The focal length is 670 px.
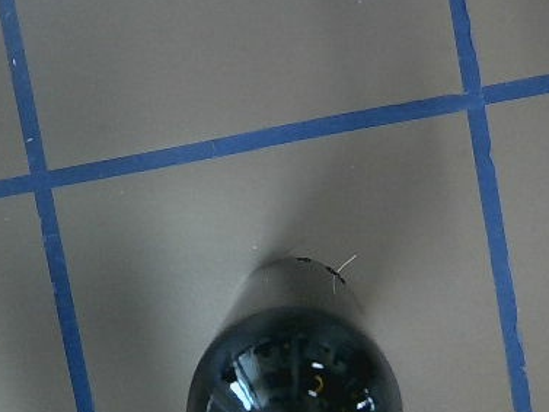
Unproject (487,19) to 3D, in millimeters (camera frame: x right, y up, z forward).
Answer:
(113, 99, 358)

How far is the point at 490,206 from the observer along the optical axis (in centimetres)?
36.6

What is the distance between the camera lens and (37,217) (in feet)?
1.239

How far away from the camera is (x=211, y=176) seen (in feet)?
1.218

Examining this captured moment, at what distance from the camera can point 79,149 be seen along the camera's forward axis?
0.373m

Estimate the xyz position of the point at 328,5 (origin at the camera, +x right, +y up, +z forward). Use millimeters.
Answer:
(29, 108, 361)

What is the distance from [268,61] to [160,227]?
0.109m

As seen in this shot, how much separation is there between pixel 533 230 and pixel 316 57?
151 mm

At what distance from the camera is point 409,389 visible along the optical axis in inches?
14.82

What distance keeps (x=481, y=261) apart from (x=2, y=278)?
26.8cm

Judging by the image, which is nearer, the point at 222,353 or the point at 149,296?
the point at 222,353

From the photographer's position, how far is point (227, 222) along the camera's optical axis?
37.3 cm

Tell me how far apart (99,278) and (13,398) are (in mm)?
87

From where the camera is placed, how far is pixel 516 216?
0.366 metres

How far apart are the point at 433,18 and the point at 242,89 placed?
0.109 meters

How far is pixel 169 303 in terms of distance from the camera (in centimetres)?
37.8

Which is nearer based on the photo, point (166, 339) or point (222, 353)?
point (222, 353)

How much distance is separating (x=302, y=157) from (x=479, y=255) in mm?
111

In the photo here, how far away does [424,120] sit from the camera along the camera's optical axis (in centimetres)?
36.4

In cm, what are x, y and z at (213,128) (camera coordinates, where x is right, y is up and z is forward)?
(-3.4, 4.2, 36.9)

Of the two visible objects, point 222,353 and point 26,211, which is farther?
point 26,211
